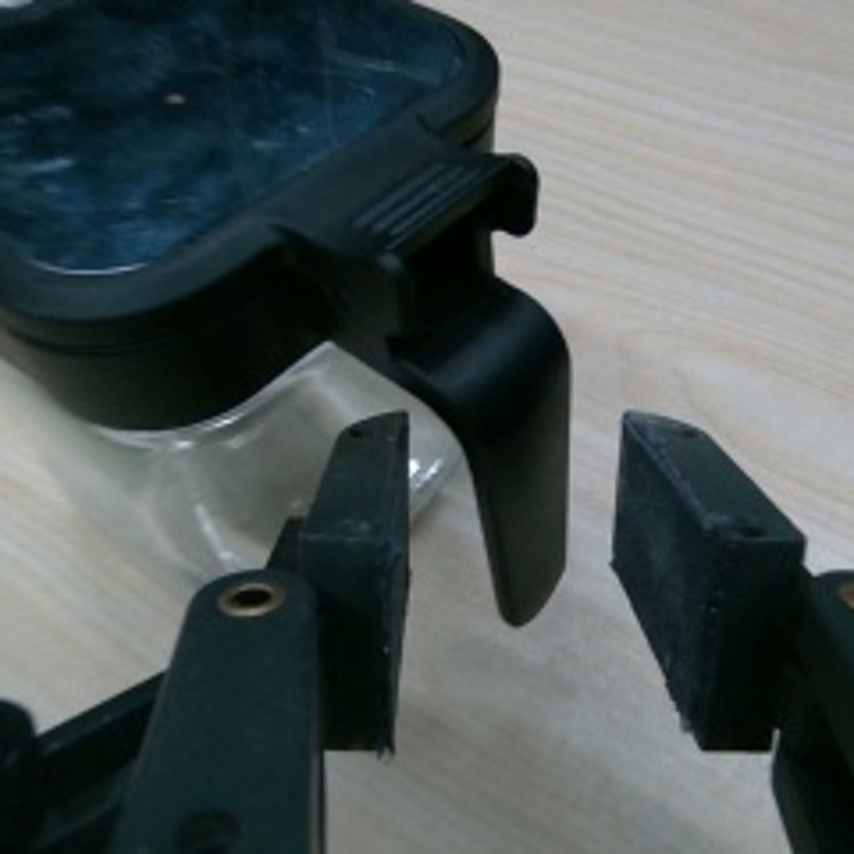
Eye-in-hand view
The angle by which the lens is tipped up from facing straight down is 37°.
